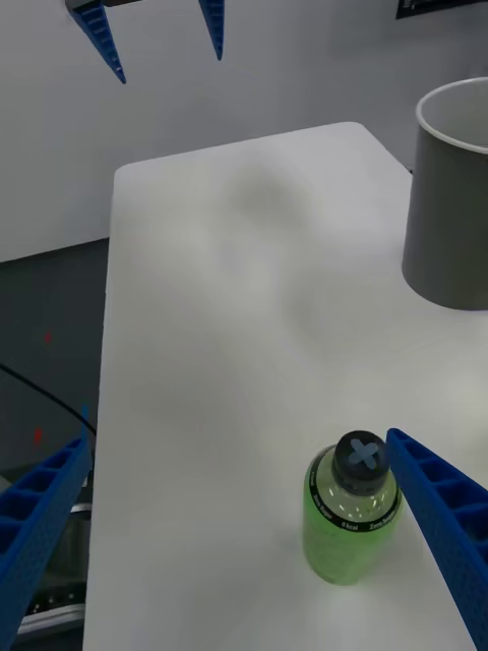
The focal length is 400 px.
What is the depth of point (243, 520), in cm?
39.2
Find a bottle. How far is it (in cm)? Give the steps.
Pixel: (351, 500)
Endpoints: (304, 506), (400, 509)
Span in the image = √((400 - 304)² + (509 - 506)²) = 96 px
Real span ≈ 5.8 cm
Depth = focal length × real span / span in the image = 400 × 5.8 / 96 = 24.2 cm
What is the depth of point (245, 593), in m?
0.351
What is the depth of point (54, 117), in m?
1.555
